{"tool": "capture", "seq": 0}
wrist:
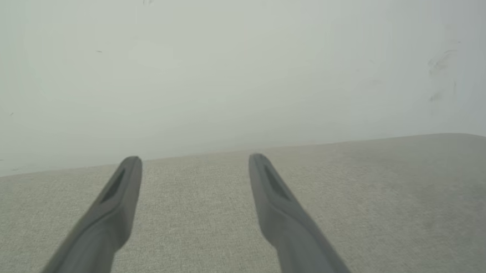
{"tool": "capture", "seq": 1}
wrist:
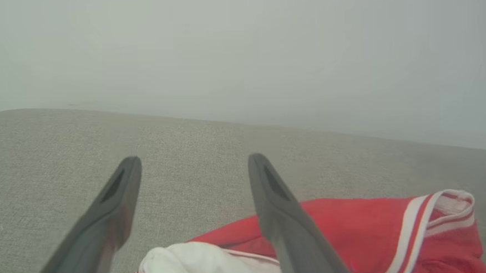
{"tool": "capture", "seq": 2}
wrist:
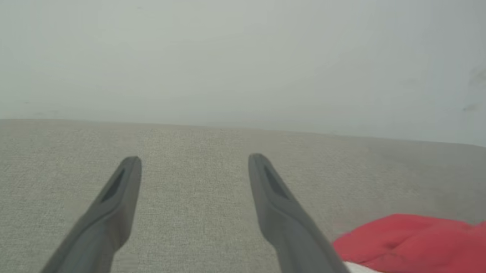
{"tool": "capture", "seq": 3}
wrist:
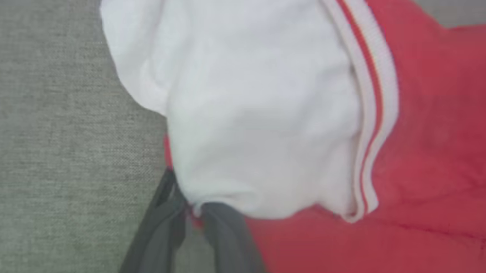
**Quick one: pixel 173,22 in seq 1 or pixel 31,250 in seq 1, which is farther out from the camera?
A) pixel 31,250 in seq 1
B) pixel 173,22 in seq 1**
B

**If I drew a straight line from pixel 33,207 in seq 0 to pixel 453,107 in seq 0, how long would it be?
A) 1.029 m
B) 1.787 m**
A

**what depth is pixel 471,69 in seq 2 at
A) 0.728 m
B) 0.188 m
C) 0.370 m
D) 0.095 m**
A

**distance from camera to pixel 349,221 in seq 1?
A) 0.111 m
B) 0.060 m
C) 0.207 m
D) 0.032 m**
C

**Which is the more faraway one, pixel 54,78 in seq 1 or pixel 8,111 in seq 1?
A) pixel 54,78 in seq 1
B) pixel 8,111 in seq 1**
A

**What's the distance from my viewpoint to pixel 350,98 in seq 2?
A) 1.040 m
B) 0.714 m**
B

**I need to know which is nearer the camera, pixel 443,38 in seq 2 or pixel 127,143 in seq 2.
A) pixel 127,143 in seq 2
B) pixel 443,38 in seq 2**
A

